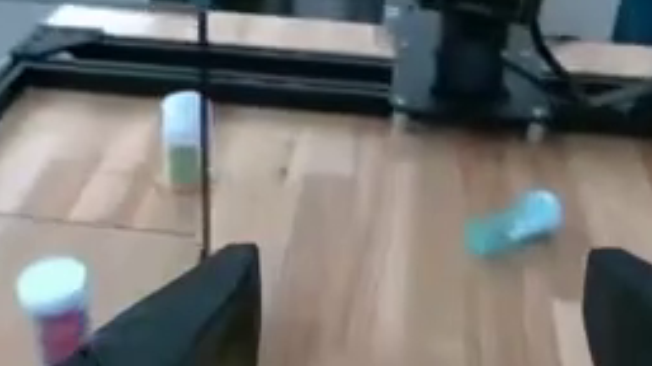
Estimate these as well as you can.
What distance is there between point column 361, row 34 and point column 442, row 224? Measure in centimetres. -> 29.0 centimetres.
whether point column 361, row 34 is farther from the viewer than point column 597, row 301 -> Yes.
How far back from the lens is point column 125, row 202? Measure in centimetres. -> 56.0 centimetres.
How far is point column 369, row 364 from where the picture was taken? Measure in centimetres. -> 44.3 centimetres.
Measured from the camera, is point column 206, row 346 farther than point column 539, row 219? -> No.
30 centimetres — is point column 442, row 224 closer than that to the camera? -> No.
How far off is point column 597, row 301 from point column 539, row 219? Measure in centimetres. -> 43.4 centimetres.
